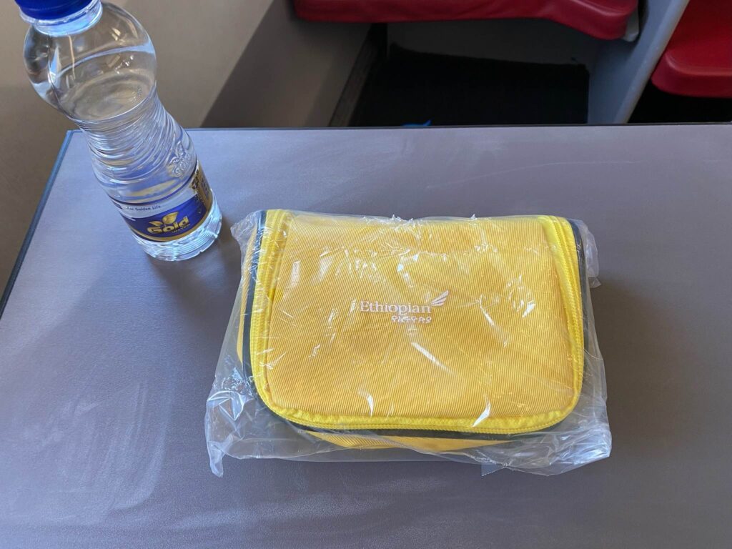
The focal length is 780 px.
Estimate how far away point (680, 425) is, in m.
0.490
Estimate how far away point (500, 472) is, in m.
0.480
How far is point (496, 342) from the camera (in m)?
0.467
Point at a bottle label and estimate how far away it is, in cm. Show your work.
Location: (174, 216)
Edges: (135, 234), (210, 193)
Size in the image = sqrt((210 - 135)^2 + (234 - 193)^2) = 85 px
Physical size ≈ 5.9 cm
Distance = focal length * physical size / size in the image = 780 * 5.9 / 85 = 54.1 cm
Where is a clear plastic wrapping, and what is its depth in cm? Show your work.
Location: (410, 342)
Edges: (223, 344), (595, 344)
Size in the image = 595 - 223 = 372 px
Physical size ≈ 22.7 cm
Distance = focal length * physical size / size in the image = 780 * 22.7 / 372 = 47.6 cm
